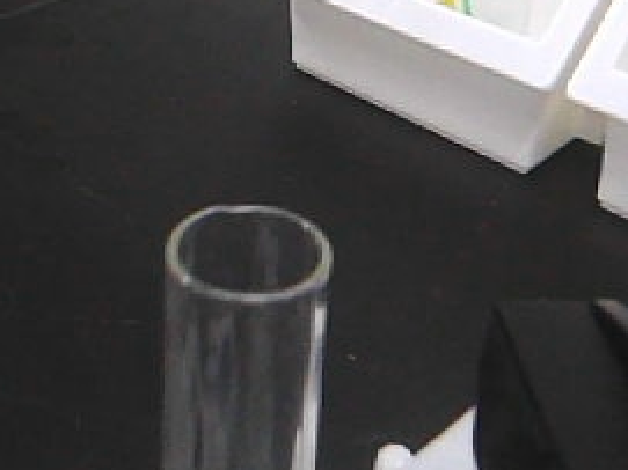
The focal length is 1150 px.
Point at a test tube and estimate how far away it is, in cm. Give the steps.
Pixel: (246, 265)
Endpoints: (162, 437), (315, 440)
Size in pixels = sqrt((315 - 162)^2 + (440 - 437)^2) = 153 px
Actual size ≈ 2.0 cm
Distance = focal length * actual size / size in pixels = 1150 * 2.0 / 153 = 15.0 cm
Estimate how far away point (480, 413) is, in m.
0.114
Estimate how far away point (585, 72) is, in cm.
44.5
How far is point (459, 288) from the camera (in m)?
0.451
